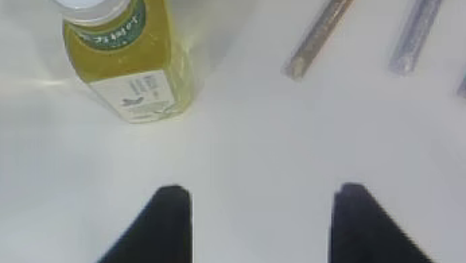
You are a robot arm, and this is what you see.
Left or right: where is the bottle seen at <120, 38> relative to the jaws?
left
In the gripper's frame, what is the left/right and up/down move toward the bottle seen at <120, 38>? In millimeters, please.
left by 71 mm; down by 44 mm
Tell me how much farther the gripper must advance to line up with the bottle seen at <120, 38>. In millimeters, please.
228 mm
